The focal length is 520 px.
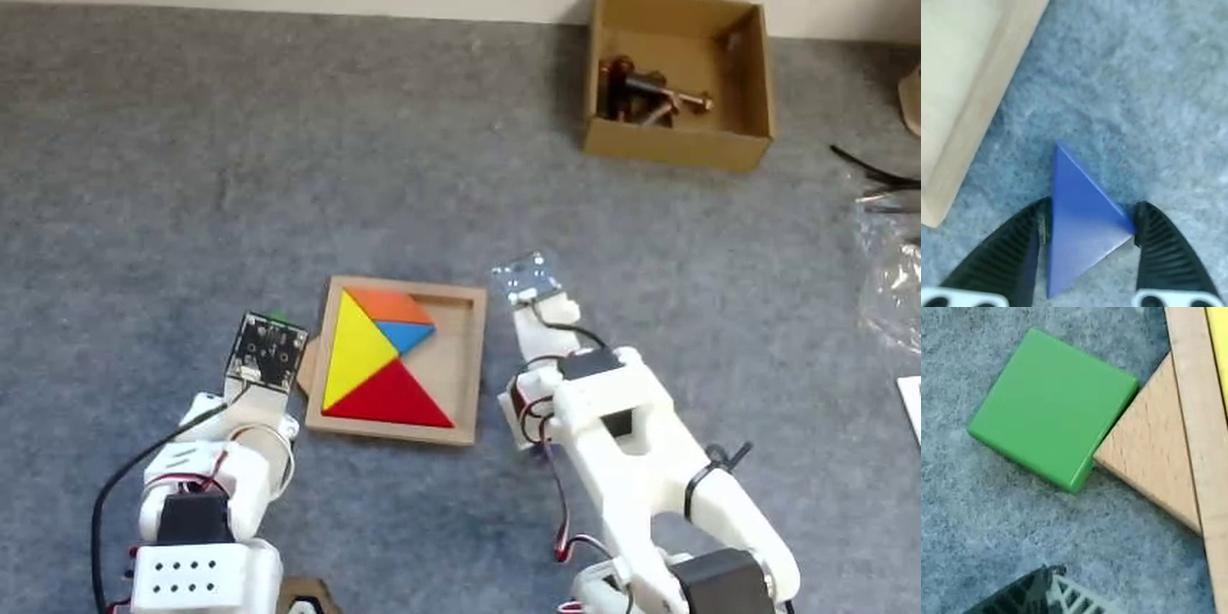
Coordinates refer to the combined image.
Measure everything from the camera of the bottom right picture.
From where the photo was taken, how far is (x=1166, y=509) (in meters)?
0.136

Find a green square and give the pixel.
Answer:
[1052, 409]

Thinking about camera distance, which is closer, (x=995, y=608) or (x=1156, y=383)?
(x=995, y=608)

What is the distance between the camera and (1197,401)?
139 mm

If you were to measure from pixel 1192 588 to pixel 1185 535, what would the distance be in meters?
0.014

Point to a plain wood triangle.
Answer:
(1153, 454)

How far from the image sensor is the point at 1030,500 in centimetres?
15.3

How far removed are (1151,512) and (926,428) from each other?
0.250 feet

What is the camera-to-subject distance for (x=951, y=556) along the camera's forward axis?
15.4 centimetres

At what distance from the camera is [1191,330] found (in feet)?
0.473

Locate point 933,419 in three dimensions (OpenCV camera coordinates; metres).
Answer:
(-0.045, -0.013, 0.168)

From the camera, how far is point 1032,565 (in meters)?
0.148

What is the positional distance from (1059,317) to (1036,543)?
2.75 inches

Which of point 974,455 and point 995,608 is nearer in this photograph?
point 995,608

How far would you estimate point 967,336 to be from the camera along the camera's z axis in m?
0.172

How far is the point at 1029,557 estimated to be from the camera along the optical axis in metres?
0.149

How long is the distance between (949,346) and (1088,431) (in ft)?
0.199

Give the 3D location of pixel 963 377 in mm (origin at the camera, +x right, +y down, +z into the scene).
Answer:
(-35, -26, 169)
